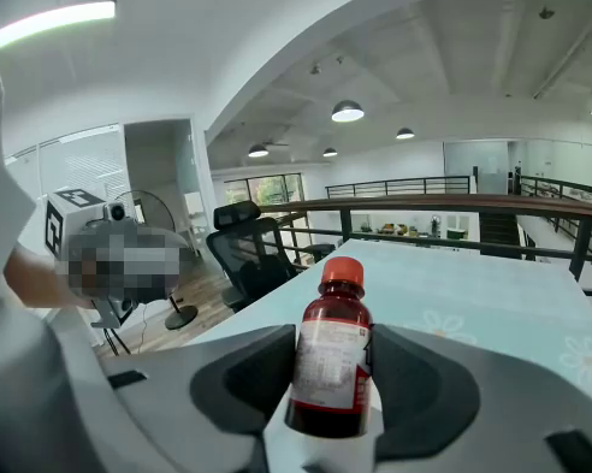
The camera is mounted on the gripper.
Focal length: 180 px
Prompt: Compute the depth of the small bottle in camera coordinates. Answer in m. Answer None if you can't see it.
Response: About 0.08 metres

